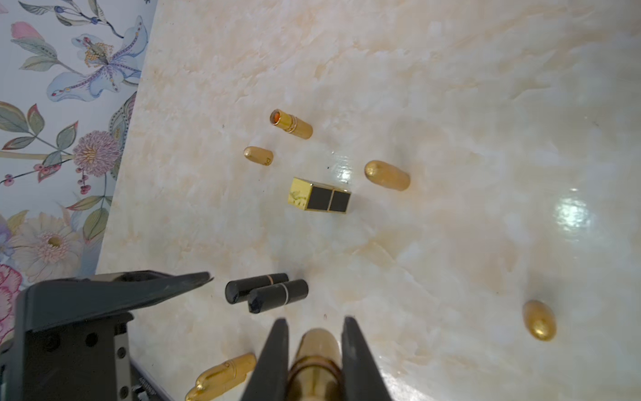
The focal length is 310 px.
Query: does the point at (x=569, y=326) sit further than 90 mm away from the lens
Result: yep
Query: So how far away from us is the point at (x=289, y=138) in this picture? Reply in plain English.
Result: 382 mm, roughly.
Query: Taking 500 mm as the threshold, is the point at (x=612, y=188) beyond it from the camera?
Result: nope
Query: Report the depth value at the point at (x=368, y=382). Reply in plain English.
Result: Roughly 76 mm from the viewpoint.
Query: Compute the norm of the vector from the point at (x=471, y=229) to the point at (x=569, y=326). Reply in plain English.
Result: Estimated: 84 mm.
